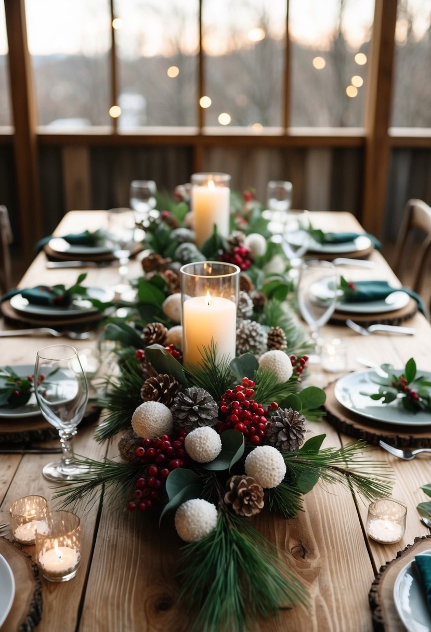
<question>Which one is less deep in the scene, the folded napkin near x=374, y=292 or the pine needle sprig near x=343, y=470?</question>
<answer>pine needle sprig</answer>
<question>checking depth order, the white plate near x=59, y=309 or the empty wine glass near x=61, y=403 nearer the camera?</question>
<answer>empty wine glass</answer>
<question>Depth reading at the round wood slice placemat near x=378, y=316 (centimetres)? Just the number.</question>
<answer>233</answer>
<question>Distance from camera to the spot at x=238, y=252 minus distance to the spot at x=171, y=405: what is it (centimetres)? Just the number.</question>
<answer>71</answer>
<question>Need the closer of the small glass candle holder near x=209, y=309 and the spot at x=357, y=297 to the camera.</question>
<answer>small glass candle holder near x=209, y=309</answer>
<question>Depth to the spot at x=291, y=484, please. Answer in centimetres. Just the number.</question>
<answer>156</answer>
